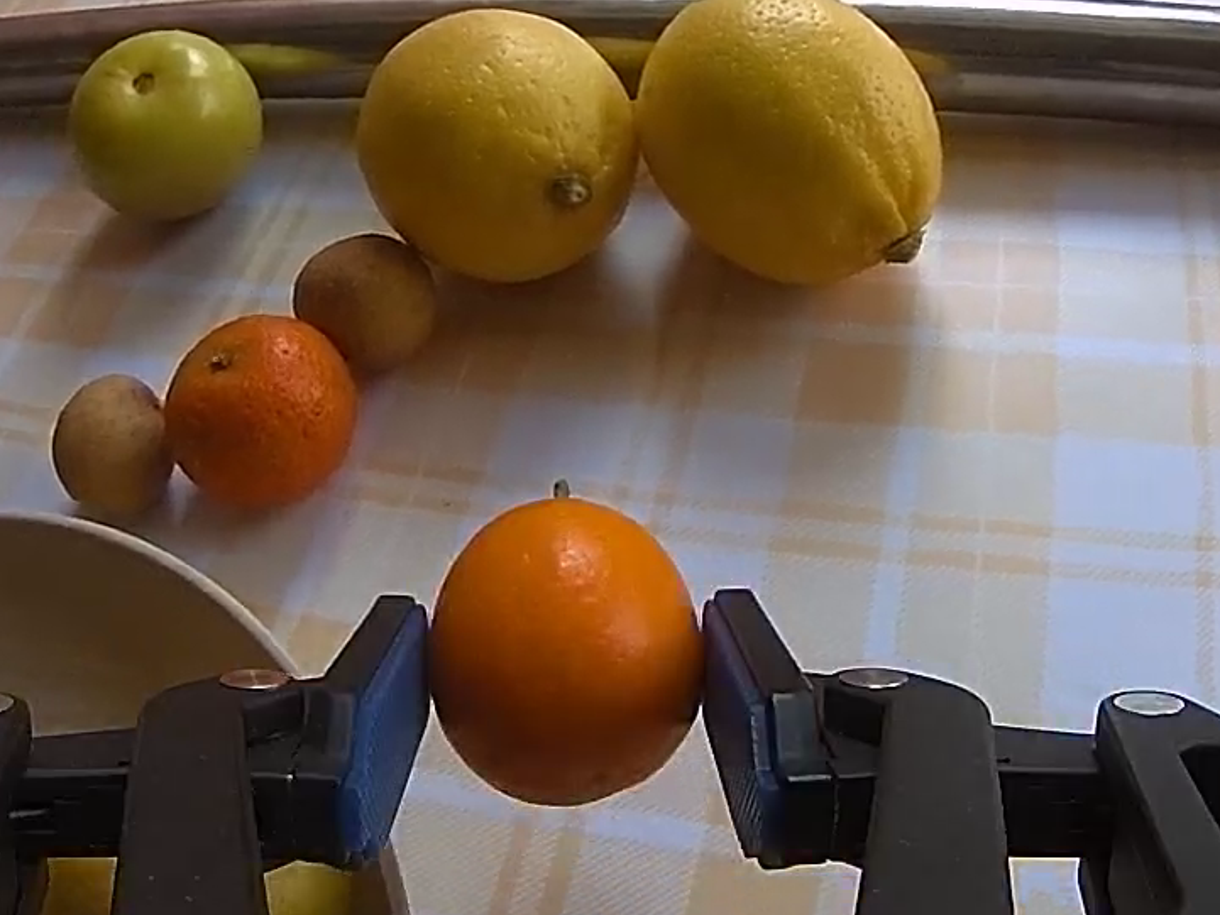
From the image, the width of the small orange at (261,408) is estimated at 0.038 m.
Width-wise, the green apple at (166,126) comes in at 0.046 m.
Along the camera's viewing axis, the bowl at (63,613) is 0.216 m out.
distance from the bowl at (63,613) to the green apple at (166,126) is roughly 0.120 m
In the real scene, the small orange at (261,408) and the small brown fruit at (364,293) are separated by 0.034 m, point to point.
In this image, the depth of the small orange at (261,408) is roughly 0.229 m.
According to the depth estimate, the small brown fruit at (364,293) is 0.248 m from the camera.
